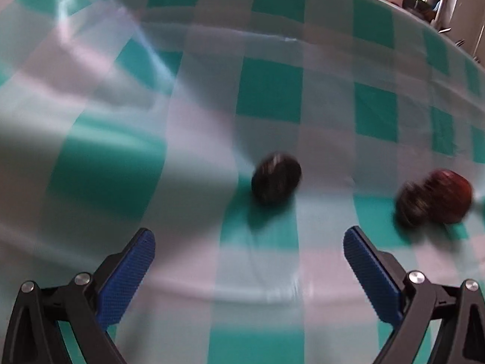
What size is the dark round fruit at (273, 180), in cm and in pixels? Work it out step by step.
Real size ≈ 4.2 cm
Edge pixels: (258, 202), (292, 156)
Size in pixels = √((292 - 258)² + (202 - 156)²) = 57 px
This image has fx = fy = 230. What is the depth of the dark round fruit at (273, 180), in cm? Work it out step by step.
Depth = focal length · real size / size in pixels = 230 · 4.2 / 57 = 16.9 cm
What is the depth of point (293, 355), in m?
0.102
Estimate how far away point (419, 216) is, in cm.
16.6
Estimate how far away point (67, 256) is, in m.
0.086
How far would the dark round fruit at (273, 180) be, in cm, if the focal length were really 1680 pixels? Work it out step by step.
Depth = focal length · real size / size in pixels = 1680 · 4.2 / 57 = 123.8 cm
